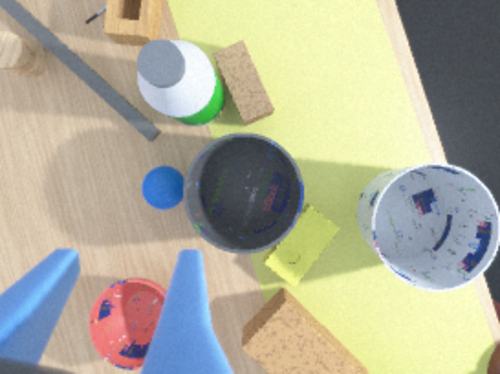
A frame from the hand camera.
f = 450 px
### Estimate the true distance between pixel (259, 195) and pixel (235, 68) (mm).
128

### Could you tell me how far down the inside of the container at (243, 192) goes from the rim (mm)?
88

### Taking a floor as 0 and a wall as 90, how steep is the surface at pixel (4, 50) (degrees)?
0

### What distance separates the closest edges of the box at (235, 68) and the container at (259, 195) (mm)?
13

